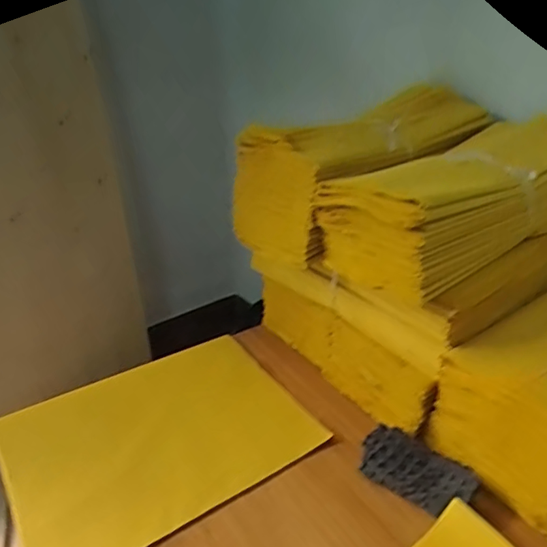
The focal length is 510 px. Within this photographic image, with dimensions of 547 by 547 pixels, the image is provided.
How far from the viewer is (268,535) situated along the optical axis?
44.9cm

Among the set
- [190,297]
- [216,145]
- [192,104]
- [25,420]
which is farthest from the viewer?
[190,297]

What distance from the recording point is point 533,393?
16.57 inches

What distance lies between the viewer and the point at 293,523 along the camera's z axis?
1.502ft

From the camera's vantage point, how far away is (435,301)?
18.27 inches

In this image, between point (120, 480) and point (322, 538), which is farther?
point (120, 480)

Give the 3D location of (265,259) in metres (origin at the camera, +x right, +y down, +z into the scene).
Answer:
(-0.010, -0.018, 0.649)

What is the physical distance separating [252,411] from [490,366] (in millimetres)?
262

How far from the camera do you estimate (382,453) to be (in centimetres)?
50.1

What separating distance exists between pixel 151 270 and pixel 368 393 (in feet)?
2.852

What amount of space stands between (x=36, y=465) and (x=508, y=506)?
1.498 feet

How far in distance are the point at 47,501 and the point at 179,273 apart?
34.92 inches

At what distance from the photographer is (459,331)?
1.579ft

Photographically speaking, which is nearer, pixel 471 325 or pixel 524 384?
pixel 524 384

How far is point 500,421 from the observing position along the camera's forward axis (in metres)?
0.447

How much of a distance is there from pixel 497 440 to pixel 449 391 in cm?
5.9

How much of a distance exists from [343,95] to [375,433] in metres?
0.730

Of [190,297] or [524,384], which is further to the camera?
[190,297]

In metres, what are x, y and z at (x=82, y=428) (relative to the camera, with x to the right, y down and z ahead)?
(-0.203, 0.164, 0.545)

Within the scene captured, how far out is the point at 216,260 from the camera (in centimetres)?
134.1

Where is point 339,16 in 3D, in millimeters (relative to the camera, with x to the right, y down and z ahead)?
(119, -461, 923)

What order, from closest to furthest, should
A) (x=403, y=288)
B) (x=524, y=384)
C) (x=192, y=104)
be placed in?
(x=524, y=384) < (x=403, y=288) < (x=192, y=104)

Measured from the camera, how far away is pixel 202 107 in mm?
1124
